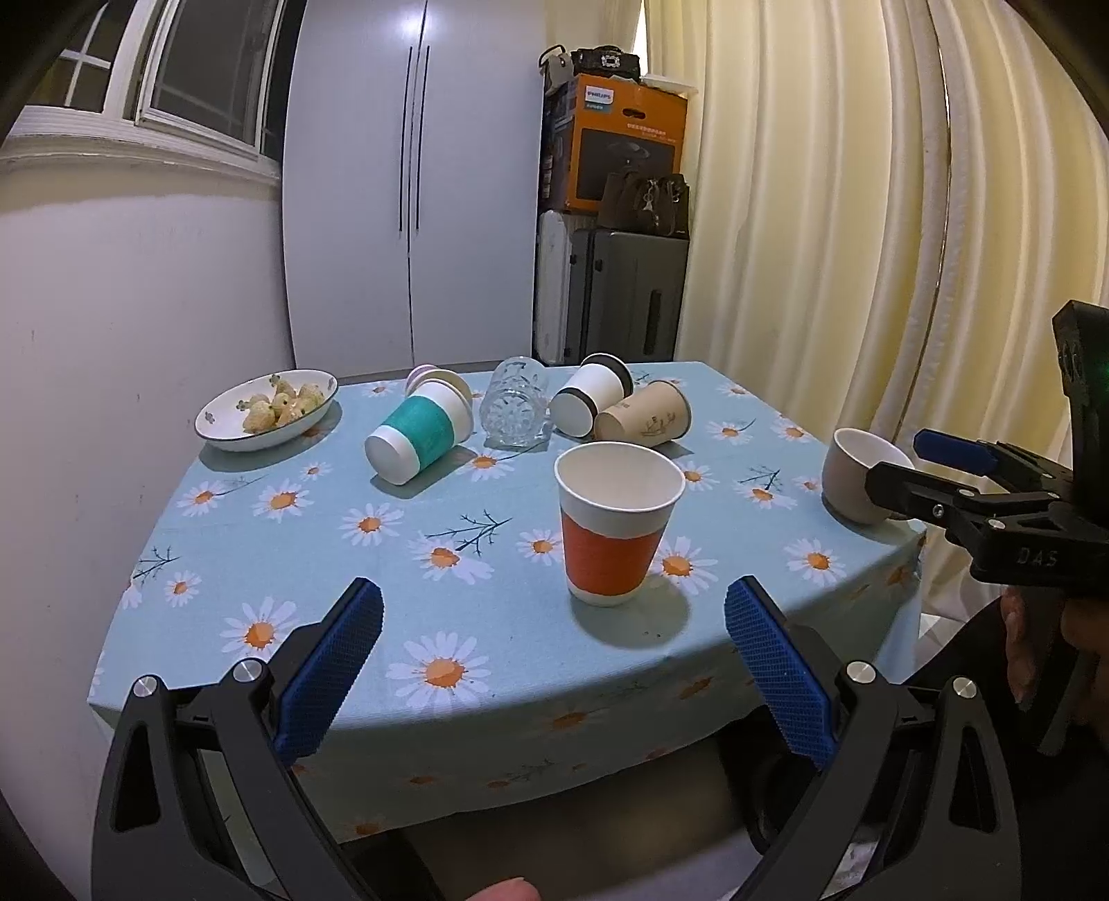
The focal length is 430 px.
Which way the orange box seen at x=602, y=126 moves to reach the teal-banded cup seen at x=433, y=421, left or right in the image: left.
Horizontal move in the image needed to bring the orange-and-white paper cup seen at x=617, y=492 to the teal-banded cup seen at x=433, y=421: left.
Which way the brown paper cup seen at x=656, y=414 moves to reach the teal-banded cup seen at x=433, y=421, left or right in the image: left.
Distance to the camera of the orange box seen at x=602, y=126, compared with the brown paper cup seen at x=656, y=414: farther.
